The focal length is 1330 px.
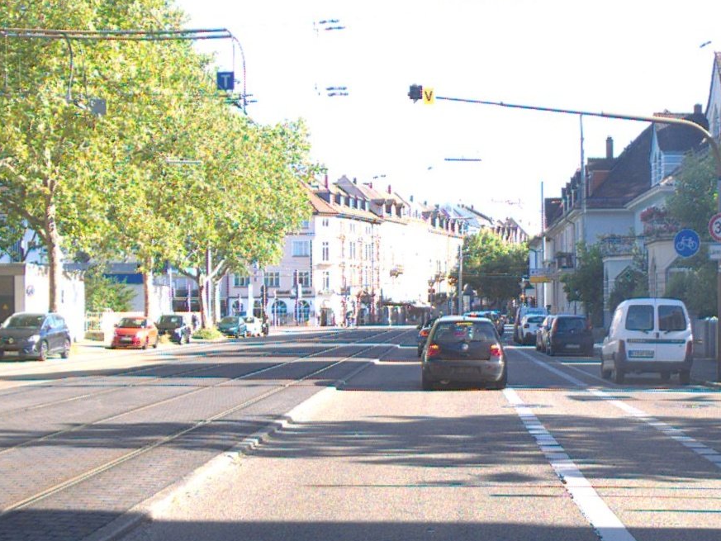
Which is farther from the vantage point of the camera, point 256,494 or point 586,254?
point 586,254

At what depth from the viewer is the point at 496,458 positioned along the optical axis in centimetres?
1377

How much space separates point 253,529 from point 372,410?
11.1 m

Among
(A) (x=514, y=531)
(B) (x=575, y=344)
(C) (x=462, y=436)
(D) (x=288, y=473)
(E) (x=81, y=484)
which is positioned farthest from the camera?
(B) (x=575, y=344)

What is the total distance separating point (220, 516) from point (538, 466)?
4212 mm

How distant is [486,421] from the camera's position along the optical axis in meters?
18.4

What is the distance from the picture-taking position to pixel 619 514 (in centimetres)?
1006

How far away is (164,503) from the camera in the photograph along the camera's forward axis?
33.8 ft

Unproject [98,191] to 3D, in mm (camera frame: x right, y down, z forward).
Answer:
(-11541, -3328, 60583)

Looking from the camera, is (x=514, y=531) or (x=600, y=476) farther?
(x=600, y=476)

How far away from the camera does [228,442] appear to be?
1492cm

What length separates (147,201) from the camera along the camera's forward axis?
224 ft

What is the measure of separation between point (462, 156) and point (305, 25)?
3286cm

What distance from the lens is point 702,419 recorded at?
18383mm

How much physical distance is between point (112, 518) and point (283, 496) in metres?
1.96

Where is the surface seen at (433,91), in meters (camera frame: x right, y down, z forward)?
(1.50, -3.49, 27.38)

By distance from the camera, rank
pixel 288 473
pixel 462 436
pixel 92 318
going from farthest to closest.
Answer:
1. pixel 92 318
2. pixel 462 436
3. pixel 288 473

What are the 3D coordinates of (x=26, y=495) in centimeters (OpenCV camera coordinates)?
(-263, 170, 1079)

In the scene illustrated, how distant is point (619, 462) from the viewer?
1335cm

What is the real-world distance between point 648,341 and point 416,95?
278 inches

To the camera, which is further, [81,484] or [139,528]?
[81,484]

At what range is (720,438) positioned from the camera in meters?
15.9

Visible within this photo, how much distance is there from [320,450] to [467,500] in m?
4.17
